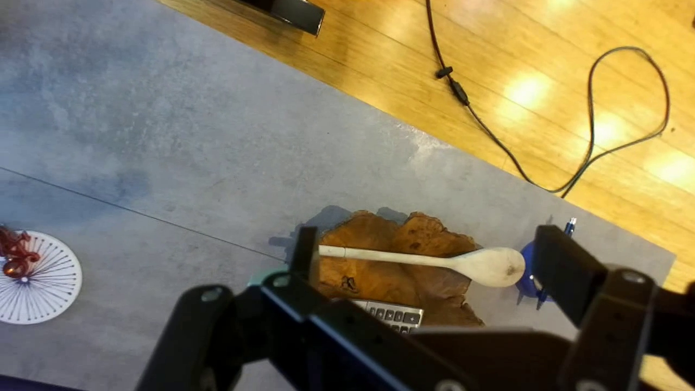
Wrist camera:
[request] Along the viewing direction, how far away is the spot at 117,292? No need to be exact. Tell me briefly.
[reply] The spot at 117,292 has a depth from the camera of 47 cm.
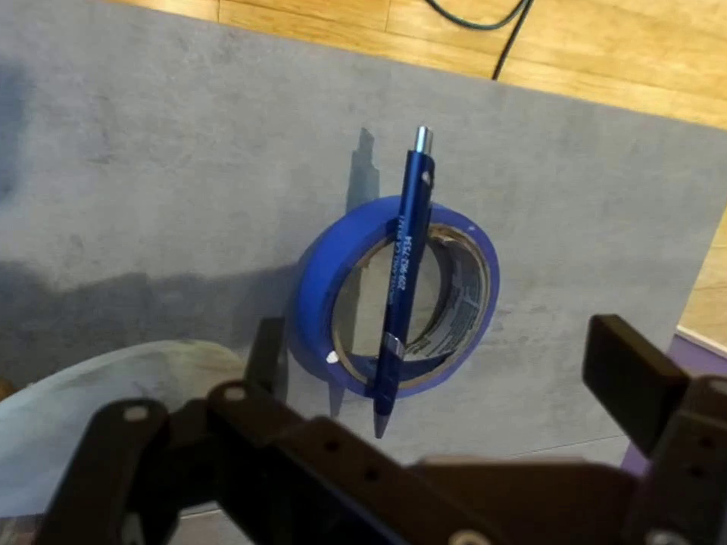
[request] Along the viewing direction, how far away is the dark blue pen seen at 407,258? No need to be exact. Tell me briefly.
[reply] The dark blue pen seen at 407,258 has a depth from the camera of 23 cm.
